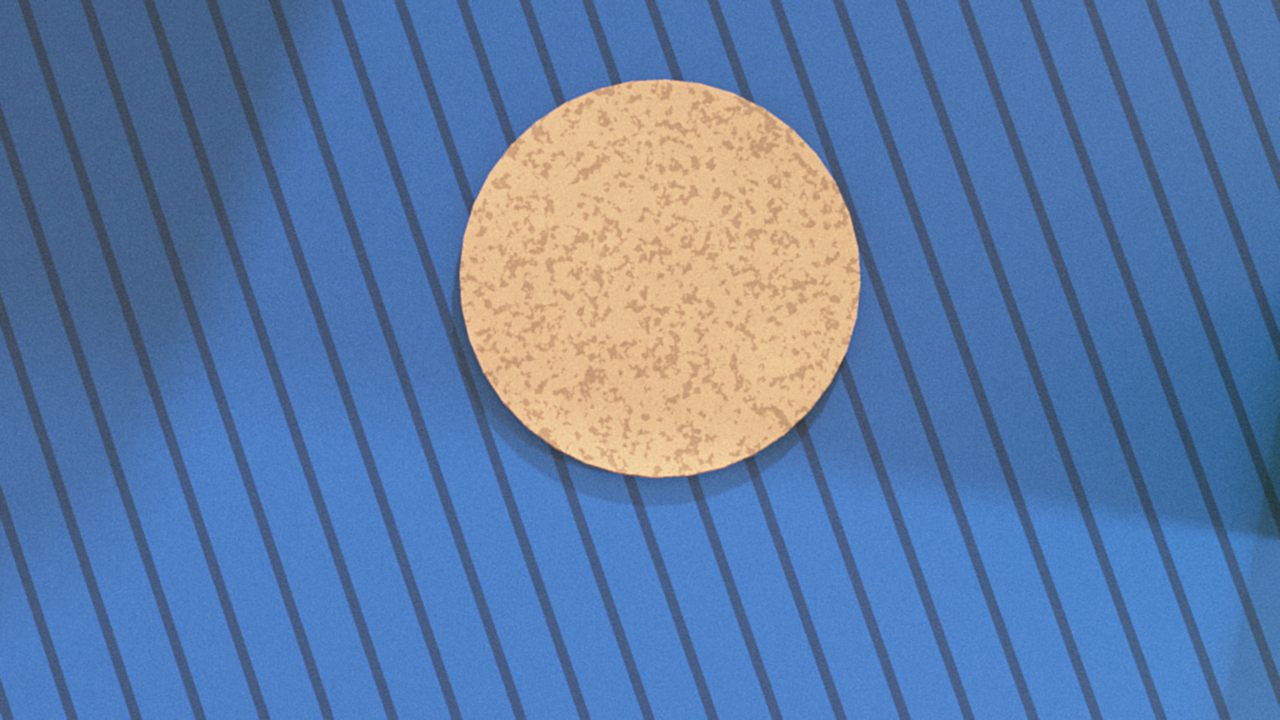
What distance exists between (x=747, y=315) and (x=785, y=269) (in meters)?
0.013

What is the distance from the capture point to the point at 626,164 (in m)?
0.797

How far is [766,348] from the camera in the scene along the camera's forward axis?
31.21 inches

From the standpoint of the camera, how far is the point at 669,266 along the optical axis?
0.795 m

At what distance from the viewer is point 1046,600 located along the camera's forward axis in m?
0.791

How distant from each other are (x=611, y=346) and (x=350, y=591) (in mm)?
78

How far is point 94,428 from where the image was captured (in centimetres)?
79.4

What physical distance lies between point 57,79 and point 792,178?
6.44 inches

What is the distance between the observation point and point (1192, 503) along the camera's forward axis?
79.3 cm

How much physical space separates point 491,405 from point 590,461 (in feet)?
0.083

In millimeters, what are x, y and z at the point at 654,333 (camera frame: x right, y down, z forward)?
(3, -6, 793)

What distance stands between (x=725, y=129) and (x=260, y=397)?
0.385 ft

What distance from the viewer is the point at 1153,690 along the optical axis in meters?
0.789

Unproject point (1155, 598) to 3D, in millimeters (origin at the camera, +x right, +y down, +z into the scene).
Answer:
(112, 52, 791)

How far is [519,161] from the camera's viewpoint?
79.7 centimetres

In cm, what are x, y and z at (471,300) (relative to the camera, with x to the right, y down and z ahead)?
(-3.7, -1.3, 79.4)

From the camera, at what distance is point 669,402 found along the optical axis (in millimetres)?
791

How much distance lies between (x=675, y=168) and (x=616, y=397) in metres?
0.052
